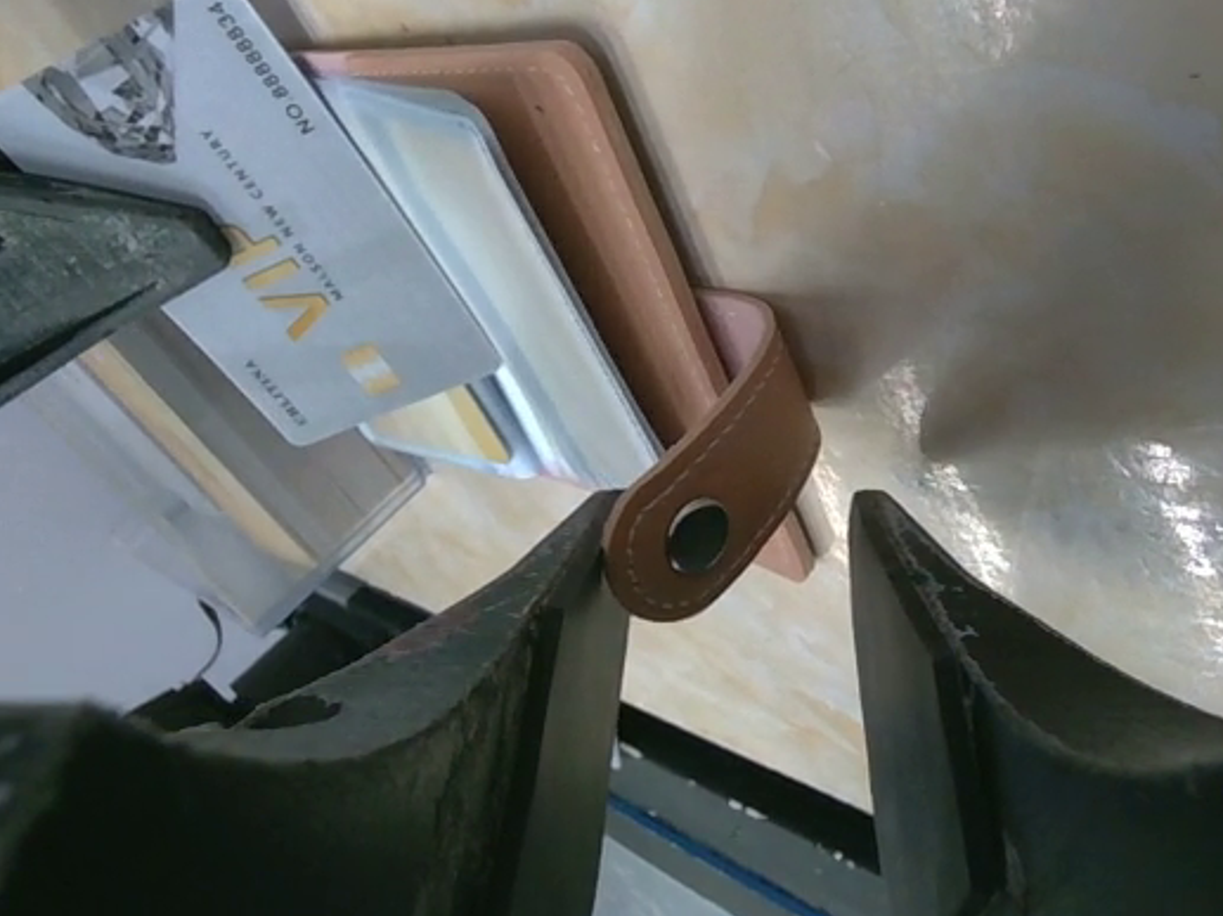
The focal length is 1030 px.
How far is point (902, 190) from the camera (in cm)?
11.5
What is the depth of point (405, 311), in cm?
19.7
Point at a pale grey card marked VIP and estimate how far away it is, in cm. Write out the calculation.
Location: (178, 112)
Edges: (98, 41), (370, 418)
Size in the image = sqrt((370 - 98)^2 + (418 - 41)^2) = 465 px
True size ≈ 8.6 cm
Depth = focal length * true size / size in the image = 1030 * 8.6 / 465 = 19.0 cm
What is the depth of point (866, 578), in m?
0.122
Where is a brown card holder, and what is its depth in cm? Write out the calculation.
Location: (694, 342)
Edges: (456, 47), (756, 559)
Size in the image = sqrt((756 - 456)^2 + (559 - 47)^2) = 593 px
True size ≈ 8.2 cm
Depth = focal length * true size / size in the image = 1030 * 8.2 / 593 = 14.2 cm
